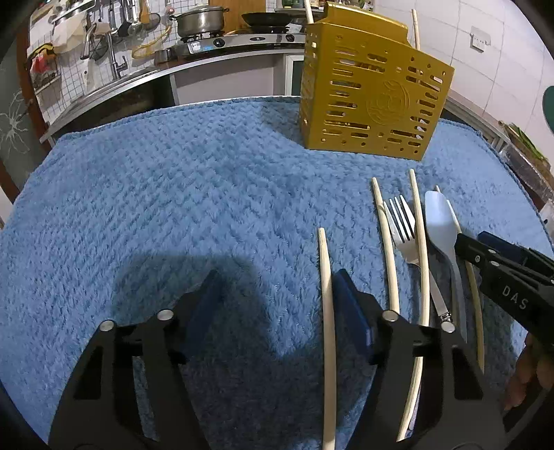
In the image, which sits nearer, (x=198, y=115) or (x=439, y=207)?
(x=439, y=207)

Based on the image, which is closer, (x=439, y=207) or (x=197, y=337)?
(x=197, y=337)

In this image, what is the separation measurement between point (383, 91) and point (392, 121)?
3.7 cm

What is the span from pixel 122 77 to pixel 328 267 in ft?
4.344

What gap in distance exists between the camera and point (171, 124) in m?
0.249

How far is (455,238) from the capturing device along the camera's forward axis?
129 mm

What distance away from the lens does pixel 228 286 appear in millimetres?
119

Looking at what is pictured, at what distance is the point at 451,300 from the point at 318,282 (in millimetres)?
106

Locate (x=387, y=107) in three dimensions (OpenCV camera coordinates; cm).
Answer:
(10.9, -11.2, 16.8)

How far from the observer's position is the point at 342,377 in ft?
0.284

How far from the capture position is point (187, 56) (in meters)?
0.693

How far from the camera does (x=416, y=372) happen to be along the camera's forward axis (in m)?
0.079

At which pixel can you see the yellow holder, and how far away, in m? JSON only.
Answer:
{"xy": [372, 100], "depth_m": 0.165}

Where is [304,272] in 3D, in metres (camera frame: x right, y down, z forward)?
(0.017, 0.031, 0.126)

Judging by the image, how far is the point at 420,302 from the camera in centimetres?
10.7

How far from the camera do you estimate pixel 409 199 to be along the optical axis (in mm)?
170

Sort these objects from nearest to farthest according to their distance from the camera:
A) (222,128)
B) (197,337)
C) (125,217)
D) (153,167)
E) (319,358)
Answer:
(197,337)
(319,358)
(125,217)
(153,167)
(222,128)

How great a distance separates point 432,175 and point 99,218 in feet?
1.151
